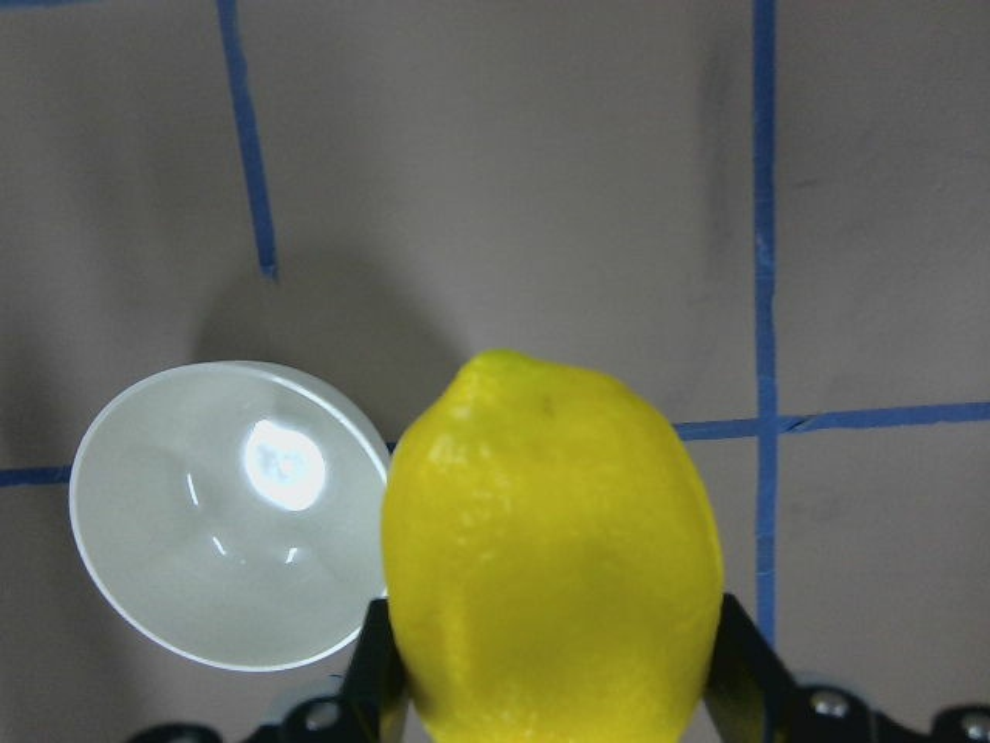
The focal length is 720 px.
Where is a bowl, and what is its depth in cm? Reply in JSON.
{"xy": [228, 480], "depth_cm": 38.8}
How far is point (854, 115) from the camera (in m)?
0.327
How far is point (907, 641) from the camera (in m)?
0.396
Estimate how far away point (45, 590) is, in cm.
41.6
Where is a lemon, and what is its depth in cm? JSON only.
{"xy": [551, 550], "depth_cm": 12.0}
